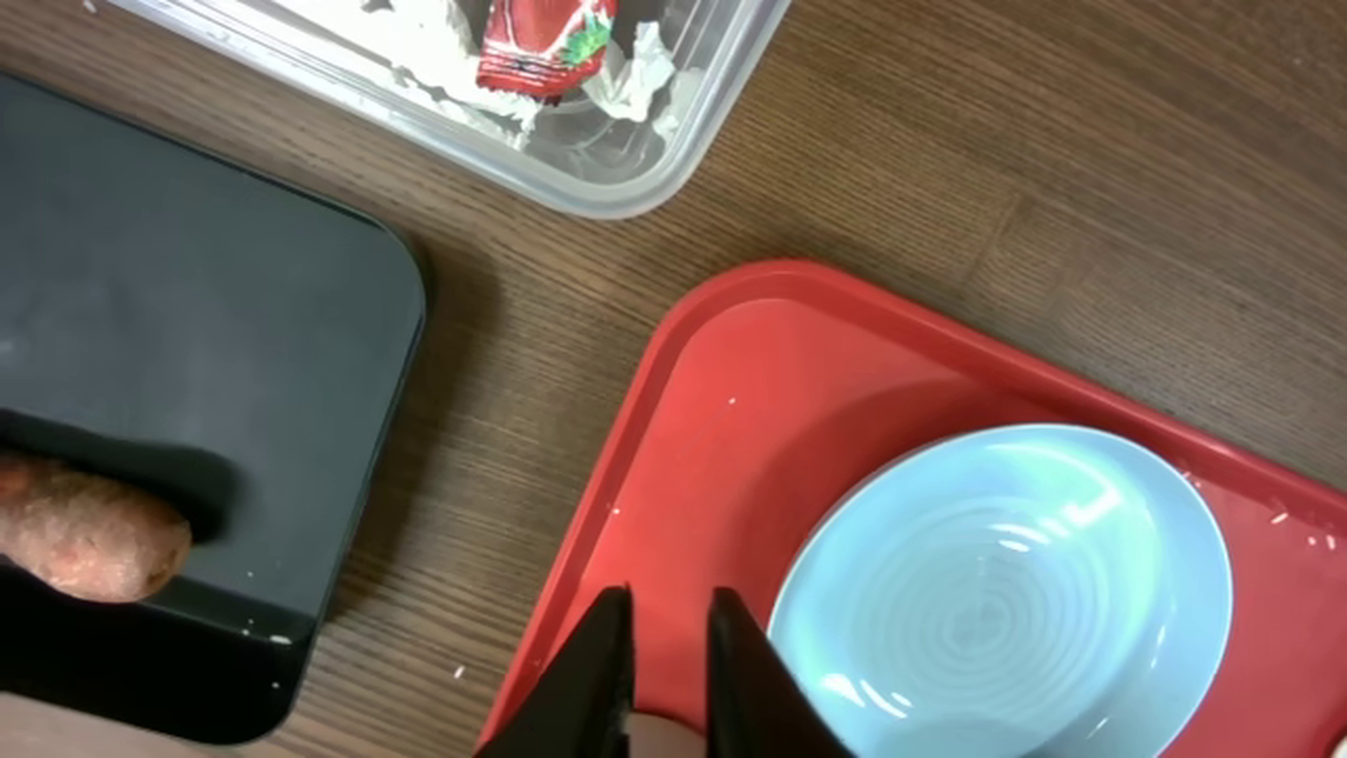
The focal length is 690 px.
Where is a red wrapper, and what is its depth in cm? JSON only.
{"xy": [544, 43], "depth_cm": 17.5}
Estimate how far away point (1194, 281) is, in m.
0.250
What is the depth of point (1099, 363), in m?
0.256
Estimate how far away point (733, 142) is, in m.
0.225
